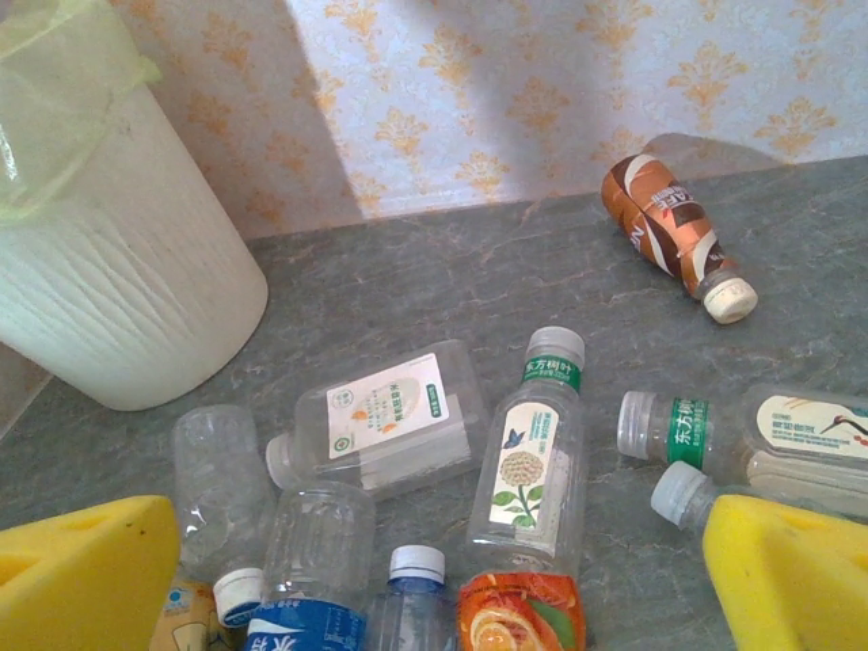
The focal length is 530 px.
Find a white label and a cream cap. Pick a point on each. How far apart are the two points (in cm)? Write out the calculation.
White label: pixel (387, 414), depth ≈ 36.6 cm
Cream cap: pixel (730, 300), depth ≈ 37.0 cm
Gap in the image plane ≈ 25.3 cm
Depth gap = 37.0 − 36.6 = 0.4 cm
Straight-line distance = √(gap in the image plane² + depth gap²) = √(25.3² + 0.4²) = 25.3 cm
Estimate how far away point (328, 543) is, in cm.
31.2
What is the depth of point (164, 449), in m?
0.48
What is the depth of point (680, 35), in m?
0.43
